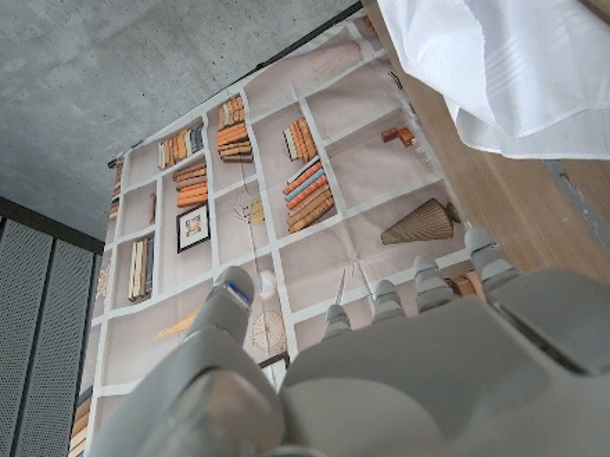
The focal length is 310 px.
In this image, the depth of point column 287, row 20 is roughly 39.0 inches.
From the viewpoint, point column 51, row 32 is farther than point column 388, row 155 by approximately 11.0 inches.
Point column 419, row 207 is at a depth of 22.1 inches.
Between point column 492, row 161 and point column 124, row 247, the one closer to the camera is point column 492, row 161.
The depth of point column 316, row 78 is 32.8 inches.
